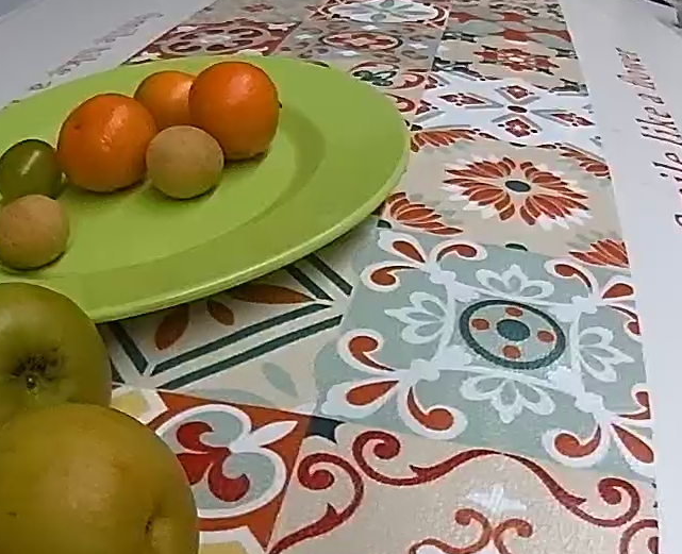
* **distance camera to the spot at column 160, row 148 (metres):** 0.237
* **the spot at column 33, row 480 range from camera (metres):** 0.099
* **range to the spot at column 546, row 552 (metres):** 0.137
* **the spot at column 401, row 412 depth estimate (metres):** 0.171
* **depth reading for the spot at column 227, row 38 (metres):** 0.447
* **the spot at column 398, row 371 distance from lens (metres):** 0.183
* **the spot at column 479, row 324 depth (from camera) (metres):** 0.197
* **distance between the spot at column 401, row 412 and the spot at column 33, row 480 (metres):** 0.100
